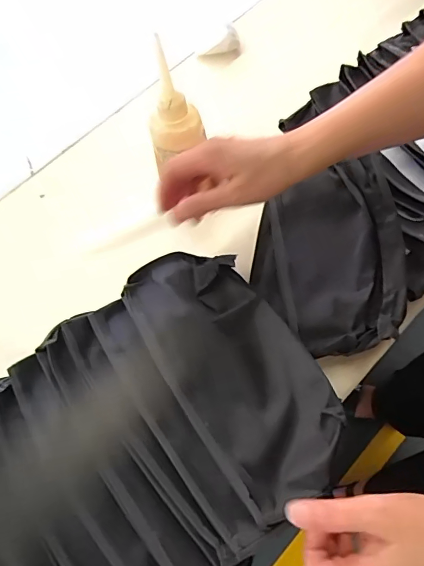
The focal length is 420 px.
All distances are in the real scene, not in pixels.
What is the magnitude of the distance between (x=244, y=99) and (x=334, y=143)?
0.33m

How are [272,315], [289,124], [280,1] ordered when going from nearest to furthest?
[272,315], [289,124], [280,1]

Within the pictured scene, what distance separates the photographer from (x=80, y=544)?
1.038ft

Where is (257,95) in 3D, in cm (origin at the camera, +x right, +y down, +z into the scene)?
(6.9, -28.6, 63.9)

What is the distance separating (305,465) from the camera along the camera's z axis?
12.76 inches

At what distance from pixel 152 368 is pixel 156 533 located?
12.8 cm

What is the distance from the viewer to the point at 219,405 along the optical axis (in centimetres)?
35.1

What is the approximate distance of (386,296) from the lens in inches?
15.56

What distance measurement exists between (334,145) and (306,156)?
25 millimetres

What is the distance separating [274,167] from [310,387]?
0.616 feet

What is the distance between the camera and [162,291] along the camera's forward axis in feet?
1.31

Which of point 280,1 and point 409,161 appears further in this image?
point 280,1

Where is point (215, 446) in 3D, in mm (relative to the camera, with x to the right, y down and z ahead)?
(3, 129, 330)

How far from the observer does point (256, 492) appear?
0.32 m

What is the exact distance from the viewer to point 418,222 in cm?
43.2

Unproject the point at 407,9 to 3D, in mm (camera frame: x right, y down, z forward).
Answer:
(299, -417, 638)

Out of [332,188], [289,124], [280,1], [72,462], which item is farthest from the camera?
[280,1]

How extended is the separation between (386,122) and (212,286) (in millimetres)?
208

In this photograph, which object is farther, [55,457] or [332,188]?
[332,188]

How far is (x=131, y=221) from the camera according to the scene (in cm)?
53.0

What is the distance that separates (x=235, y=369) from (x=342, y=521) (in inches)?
5.53

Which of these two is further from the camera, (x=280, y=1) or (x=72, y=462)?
(x=280, y=1)

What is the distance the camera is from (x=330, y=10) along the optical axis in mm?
634
